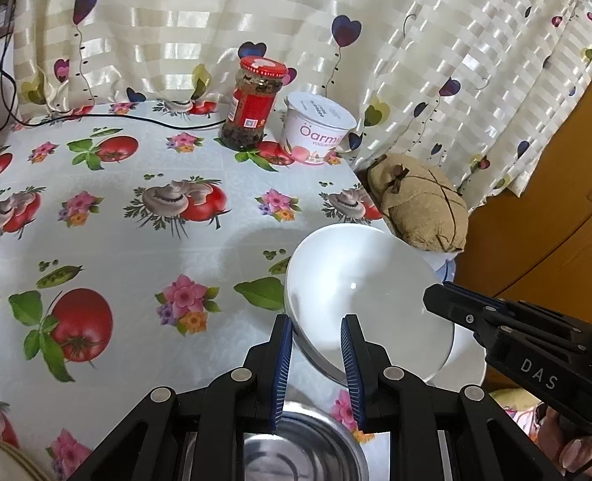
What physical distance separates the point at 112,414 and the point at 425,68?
0.688 meters

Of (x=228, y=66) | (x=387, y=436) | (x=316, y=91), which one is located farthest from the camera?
(x=316, y=91)

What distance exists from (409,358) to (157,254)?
0.752ft

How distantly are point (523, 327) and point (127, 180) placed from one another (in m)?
0.383

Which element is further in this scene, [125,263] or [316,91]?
[316,91]

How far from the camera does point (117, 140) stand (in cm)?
31.0

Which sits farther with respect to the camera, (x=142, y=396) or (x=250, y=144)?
(x=250, y=144)

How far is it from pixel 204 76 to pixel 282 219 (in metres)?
0.299

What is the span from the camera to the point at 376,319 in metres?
0.172

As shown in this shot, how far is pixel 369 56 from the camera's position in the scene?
36.1 centimetres

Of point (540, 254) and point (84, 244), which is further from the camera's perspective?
point (540, 254)

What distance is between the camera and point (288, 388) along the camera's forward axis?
19.7cm

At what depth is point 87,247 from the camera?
0.205 meters

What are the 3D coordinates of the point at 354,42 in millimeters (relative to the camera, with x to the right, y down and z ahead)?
(95, -355, 372)

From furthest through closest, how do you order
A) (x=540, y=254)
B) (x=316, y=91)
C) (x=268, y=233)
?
1. (x=540, y=254)
2. (x=316, y=91)
3. (x=268, y=233)

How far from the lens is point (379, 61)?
1.167ft

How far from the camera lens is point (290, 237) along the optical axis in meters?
0.305

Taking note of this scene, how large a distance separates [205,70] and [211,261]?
1.108 ft

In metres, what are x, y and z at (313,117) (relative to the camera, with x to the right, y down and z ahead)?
(0.023, -0.175, 0.351)

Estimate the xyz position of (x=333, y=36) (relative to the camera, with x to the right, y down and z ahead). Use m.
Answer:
(0.061, -0.378, 0.385)

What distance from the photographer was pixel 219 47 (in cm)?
33.4

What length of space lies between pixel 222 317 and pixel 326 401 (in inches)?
4.57

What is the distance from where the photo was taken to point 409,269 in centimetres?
17.6
